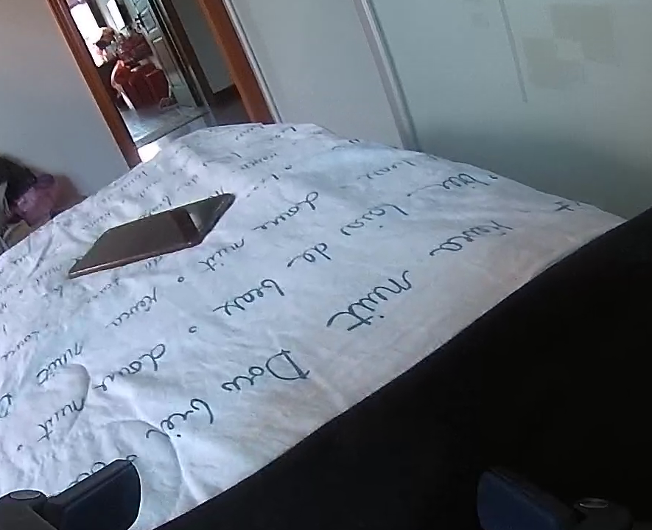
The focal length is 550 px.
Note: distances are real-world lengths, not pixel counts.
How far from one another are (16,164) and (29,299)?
2080mm

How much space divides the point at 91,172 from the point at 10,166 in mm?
391

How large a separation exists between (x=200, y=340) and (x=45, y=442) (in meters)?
0.102

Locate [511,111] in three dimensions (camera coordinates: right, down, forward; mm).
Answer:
(224, -191, 628)

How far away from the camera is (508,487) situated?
109mm

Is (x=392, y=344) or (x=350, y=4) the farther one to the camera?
(x=350, y=4)

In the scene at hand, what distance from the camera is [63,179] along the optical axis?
227.9 centimetres

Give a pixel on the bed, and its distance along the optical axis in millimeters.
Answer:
(42, 374), 317 millimeters

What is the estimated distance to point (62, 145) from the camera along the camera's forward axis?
7.318 feet

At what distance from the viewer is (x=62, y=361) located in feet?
1.053

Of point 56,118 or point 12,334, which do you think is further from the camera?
point 56,118

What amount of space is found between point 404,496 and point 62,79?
247.5cm

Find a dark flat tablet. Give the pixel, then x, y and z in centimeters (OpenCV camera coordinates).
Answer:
(153,235), at (-13.9, -2.6, 43.2)

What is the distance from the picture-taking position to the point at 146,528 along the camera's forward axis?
184 mm

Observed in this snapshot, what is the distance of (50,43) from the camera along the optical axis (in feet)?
6.732

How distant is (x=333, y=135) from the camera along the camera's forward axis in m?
0.463

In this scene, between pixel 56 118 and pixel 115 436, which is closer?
pixel 115 436

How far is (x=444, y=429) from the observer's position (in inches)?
6.72

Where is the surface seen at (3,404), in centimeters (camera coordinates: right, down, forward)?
(-21.2, 8.5, 30.7)
